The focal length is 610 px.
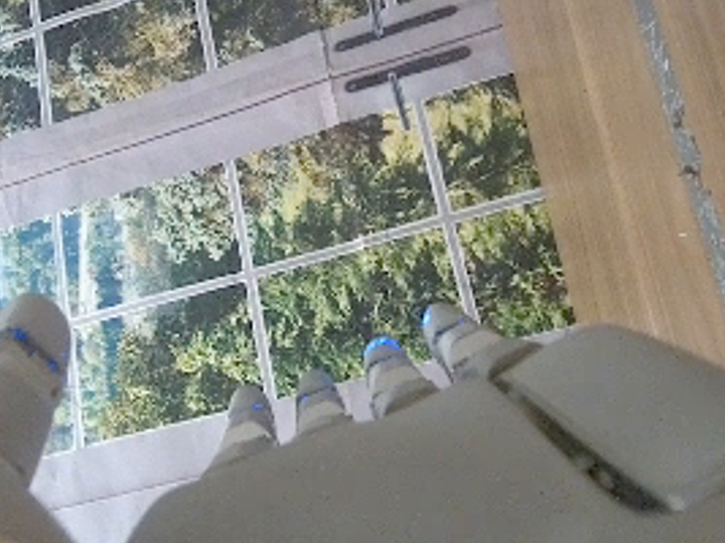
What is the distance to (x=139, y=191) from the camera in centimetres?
61.4

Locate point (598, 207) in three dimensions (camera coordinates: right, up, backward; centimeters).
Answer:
(16.1, 4.1, -44.6)

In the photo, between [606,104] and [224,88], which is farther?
[224,88]

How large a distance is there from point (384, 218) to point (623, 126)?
251 mm

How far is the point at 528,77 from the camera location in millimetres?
555

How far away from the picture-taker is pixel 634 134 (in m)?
0.37

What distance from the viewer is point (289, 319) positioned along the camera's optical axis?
1.888ft

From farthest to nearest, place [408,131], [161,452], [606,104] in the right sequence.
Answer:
[408,131], [161,452], [606,104]

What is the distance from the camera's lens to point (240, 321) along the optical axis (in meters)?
0.58

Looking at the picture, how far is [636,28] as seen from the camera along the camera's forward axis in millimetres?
339

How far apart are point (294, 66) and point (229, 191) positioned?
0.14 metres

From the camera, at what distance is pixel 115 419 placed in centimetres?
56.5

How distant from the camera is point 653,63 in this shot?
1.083ft

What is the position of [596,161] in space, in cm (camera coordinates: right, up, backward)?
(15.5, 6.8, -43.4)

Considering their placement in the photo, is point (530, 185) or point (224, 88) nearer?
point (530, 185)

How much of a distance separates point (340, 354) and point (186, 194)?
219 mm

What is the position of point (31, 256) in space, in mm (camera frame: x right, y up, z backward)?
(-352, 14, -608)

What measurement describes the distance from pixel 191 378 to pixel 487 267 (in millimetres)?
294

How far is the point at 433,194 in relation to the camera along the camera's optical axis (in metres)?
0.59

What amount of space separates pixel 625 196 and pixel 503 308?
0.19 meters

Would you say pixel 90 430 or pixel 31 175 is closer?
pixel 90 430

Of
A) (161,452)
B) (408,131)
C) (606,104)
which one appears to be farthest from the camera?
(408,131)

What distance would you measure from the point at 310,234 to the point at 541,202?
8.46 inches
